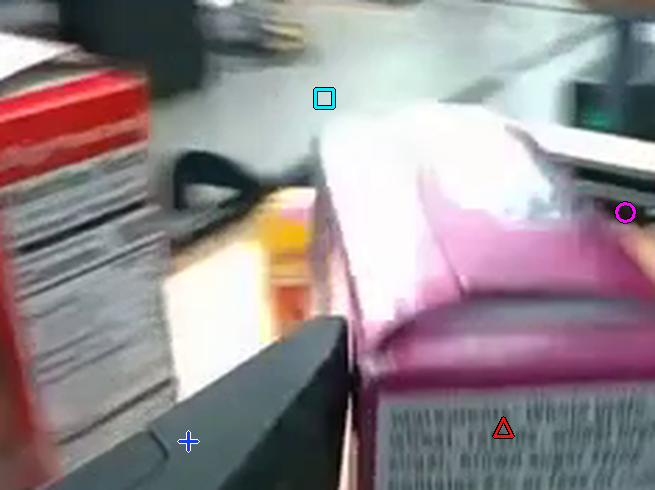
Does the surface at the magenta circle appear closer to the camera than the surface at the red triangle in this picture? No
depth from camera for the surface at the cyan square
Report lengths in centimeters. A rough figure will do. 380 centimeters
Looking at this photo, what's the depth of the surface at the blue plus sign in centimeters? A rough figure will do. 7 centimeters
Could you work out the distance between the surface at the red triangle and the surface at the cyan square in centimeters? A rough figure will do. 376 centimeters
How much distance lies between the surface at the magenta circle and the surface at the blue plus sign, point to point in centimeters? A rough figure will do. 70 centimeters
